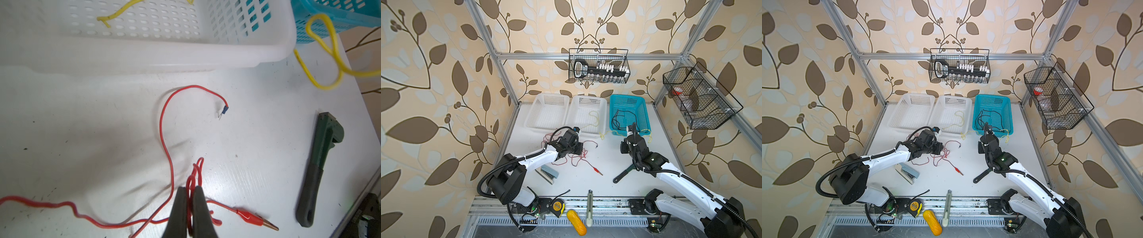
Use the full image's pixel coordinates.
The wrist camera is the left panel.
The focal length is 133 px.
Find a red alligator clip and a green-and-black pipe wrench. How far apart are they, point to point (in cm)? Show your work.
Red alligator clip: at (250, 217), depth ≈ 20.1 cm
Green-and-black pipe wrench: at (317, 164), depth ≈ 25.9 cm
Gap in the image plane ≈ 16.7 cm
Depth gap = 25.9 - 20.1 = 5.8 cm
Distance = √(gap in the image plane² + depth gap²) = √(16.7² + 5.8²) = 17.7 cm
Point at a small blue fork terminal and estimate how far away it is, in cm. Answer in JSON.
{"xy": [225, 108], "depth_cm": 21.1}
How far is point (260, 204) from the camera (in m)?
0.215
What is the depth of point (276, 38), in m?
0.135
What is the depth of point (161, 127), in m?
0.176
